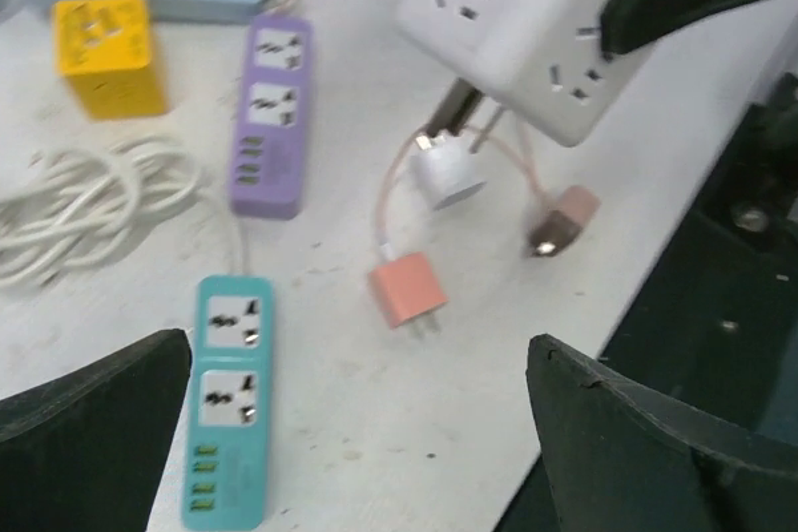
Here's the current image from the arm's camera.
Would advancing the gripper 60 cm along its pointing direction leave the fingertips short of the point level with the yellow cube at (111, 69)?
No
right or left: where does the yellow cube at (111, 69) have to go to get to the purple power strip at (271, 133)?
Right
